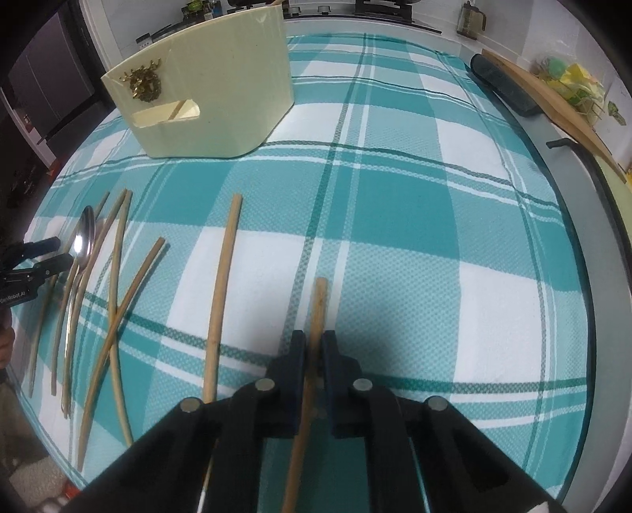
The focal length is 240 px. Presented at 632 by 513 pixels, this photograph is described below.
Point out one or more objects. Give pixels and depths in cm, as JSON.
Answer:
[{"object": "holder", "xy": [221, 90], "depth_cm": 12.8}, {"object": "chopstick", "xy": [316, 316], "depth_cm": 13.0}]

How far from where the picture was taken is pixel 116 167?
8.52 inches

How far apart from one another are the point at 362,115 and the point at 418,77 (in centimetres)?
18.7

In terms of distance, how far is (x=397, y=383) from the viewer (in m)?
0.11

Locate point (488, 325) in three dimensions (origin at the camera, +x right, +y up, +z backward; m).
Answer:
(0.108, -0.032, -0.117)

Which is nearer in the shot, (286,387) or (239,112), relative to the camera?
(286,387)

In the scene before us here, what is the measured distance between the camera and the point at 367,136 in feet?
0.62

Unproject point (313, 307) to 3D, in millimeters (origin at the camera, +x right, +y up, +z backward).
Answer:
(1, -19, -132)

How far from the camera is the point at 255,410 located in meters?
0.07

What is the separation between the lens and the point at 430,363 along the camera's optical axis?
0.11 meters

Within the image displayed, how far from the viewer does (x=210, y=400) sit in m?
0.11

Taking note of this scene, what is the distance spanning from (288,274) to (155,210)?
0.449 ft

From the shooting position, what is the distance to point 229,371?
4.74 inches

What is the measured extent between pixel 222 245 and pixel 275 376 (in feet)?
0.32

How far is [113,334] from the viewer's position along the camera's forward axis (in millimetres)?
123

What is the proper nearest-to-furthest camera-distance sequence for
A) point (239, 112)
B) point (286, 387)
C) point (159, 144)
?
point (286, 387)
point (239, 112)
point (159, 144)

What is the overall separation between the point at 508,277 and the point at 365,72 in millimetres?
327

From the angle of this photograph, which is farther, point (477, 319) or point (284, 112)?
point (284, 112)
